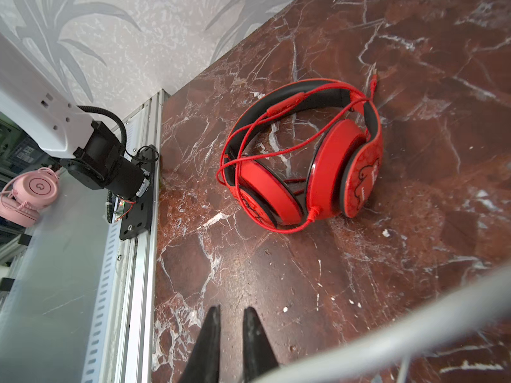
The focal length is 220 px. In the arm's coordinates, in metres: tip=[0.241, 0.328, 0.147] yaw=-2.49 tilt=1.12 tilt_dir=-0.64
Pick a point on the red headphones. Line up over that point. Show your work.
Red headphones: pixel (338, 159)
Spot straight below the gripper: (304, 329)
Gap right in the image ≈ 0.066 m
Gap up in the image ≈ 0.099 m
Image right, in the arm's axes = (cos(yaw), sin(yaw)) = (cos(-2.49), sin(-2.49)) = (-0.795, -0.606)
Image up, in the arm's axes = (-sin(yaw), cos(yaw)) = (0.606, -0.795)
Move = gap right · image right + gap up · image up = 0.066 · (-0.795, -0.606) + 0.099 · (0.606, -0.795) = (0.008, -0.119) m
New position = tip + move = (0.241, 0.328) + (0.008, -0.119) = (0.249, 0.209) m
Distance to move = √(0.008² + (-0.119)²) = 0.119 m
Lined up before moving (within 0.02 m)? 0.119 ≥ 0.02, so no
